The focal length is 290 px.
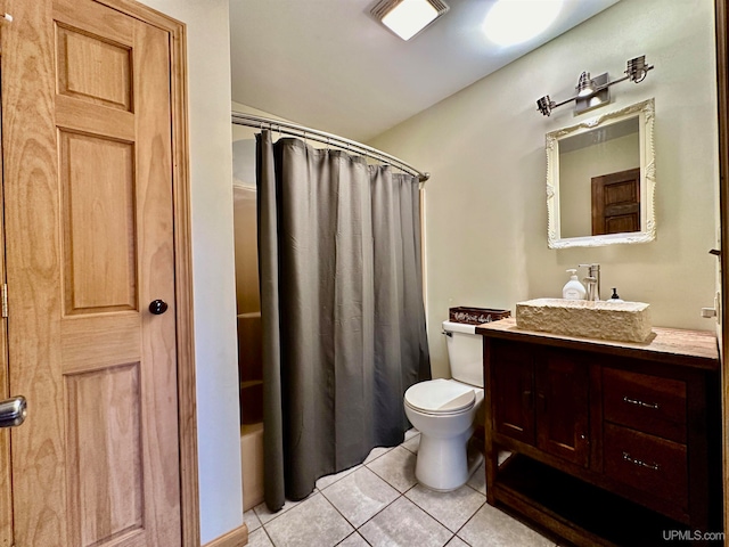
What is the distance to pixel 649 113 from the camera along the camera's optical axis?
51.8 inches

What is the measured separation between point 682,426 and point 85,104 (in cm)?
216

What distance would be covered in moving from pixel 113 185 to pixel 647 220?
7.08 ft

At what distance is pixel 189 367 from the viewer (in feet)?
3.55

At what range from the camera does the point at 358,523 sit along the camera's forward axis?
129 cm

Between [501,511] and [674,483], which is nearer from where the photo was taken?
[674,483]

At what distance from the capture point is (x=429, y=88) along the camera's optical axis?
1980 mm

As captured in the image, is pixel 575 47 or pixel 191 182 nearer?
pixel 191 182

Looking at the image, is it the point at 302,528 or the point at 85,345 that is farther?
the point at 302,528

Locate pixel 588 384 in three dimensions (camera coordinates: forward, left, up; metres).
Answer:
(1.12, -0.86, -0.43)

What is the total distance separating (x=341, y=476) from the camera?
1.59 metres

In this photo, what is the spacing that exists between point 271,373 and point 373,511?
798 mm

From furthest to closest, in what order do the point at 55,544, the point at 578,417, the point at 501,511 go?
the point at 501,511, the point at 578,417, the point at 55,544

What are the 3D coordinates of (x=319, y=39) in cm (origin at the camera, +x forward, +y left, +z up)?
(157, 24, 127)

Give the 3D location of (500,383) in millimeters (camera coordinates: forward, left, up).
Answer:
(1365, -639, -516)

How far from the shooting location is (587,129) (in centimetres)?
149

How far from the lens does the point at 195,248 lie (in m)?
1.11

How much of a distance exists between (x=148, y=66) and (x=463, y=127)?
1773 millimetres

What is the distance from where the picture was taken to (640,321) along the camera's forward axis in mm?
1045

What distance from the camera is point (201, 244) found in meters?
1.12

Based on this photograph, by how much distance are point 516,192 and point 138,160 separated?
1.87 meters

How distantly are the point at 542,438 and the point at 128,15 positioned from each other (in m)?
2.23

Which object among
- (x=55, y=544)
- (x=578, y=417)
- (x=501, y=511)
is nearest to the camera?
(x=55, y=544)
